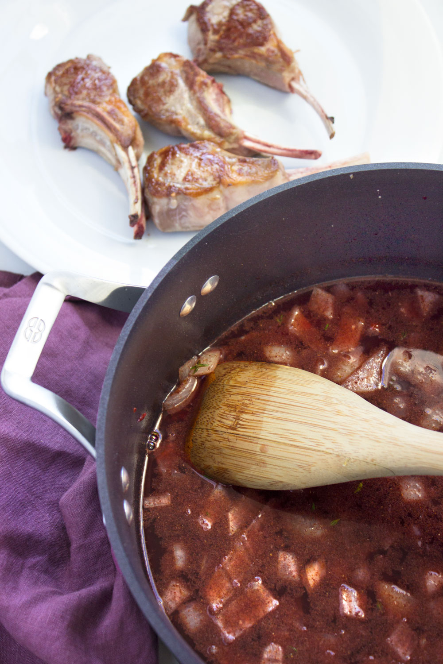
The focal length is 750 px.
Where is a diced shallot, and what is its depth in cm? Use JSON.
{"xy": [245, 611], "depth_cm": 23.6}
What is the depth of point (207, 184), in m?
0.29
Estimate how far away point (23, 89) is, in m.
0.32
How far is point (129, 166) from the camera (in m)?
0.30
